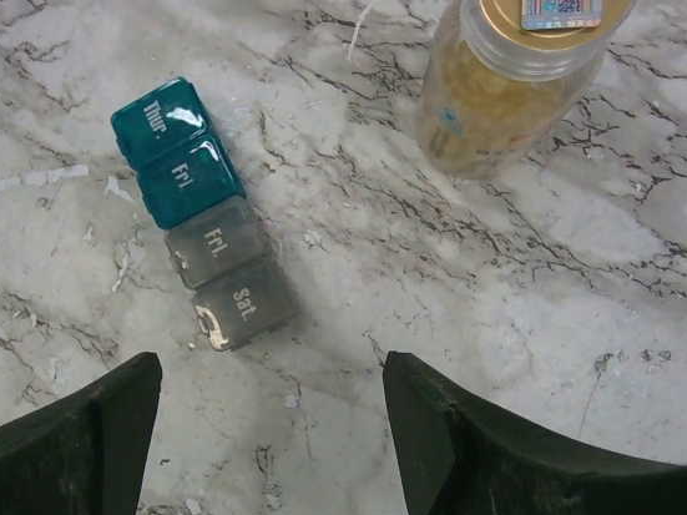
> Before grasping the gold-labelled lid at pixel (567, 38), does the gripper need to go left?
no
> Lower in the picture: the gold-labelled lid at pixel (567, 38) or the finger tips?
In the picture, the finger tips appear lower than the gold-labelled lid at pixel (567, 38).
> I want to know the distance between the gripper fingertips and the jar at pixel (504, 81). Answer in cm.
It measures 10.3 cm.
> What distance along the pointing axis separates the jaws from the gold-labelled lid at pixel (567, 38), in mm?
The gold-labelled lid at pixel (567, 38) is 41 mm ahead.
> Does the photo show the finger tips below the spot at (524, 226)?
Yes.
